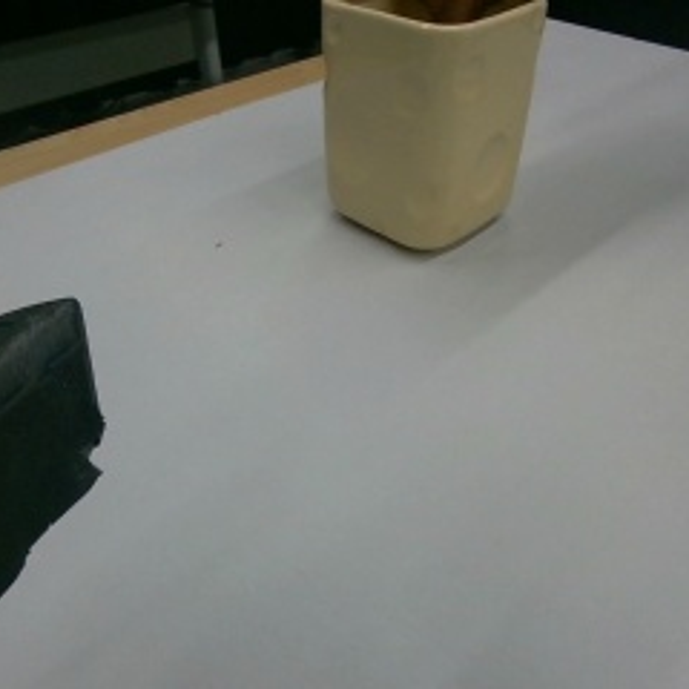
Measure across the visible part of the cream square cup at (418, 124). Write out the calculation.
Real size ≈ 9.7 cm
Endpoints: (325, 124), (523, 124)
Size in the image = 523 - 325 = 198 px
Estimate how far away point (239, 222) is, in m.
0.346
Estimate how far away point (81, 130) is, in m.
0.471
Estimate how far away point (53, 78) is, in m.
1.564
